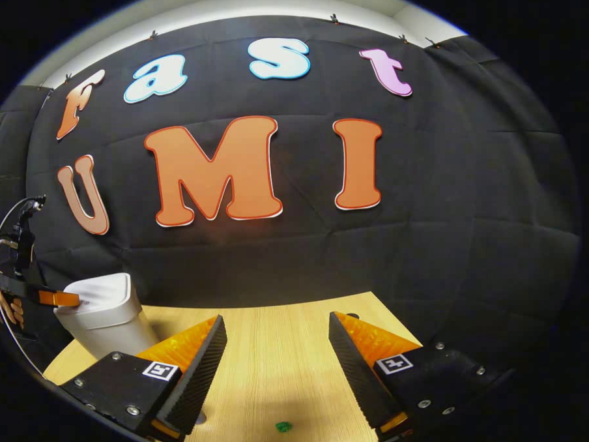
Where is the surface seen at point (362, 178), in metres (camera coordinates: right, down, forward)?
(0.210, -0.147, 0.599)

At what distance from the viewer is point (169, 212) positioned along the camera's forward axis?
0.51 meters

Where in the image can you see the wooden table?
[274, 378]

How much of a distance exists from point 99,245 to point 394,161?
3.445ft

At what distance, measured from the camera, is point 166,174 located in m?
0.48

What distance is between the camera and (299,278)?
25.66 inches

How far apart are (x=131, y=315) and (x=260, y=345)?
36.4 centimetres

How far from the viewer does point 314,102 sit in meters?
0.51

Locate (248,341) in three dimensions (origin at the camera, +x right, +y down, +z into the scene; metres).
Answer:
(-0.122, 0.395, 0.497)

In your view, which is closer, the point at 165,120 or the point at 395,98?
the point at 165,120

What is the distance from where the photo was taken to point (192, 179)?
1.647 feet

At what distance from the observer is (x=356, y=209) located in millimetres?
623

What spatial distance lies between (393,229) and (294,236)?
1.163 ft

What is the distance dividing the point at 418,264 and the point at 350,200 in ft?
1.51

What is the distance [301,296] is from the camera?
0.67 m

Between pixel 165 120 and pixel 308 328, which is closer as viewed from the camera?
pixel 165 120

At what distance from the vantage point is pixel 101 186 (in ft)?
1.40

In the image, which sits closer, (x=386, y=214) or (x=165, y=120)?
(x=165, y=120)
